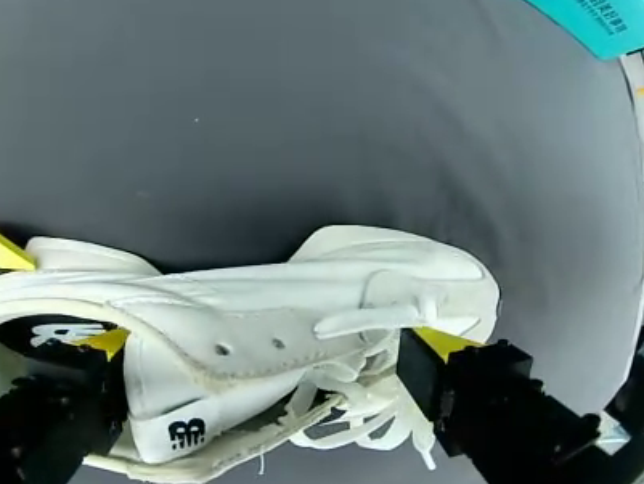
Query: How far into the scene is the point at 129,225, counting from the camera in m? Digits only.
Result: 0.158
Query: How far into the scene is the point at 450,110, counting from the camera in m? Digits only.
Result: 0.230
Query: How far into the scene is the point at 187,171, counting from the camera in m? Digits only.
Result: 0.167
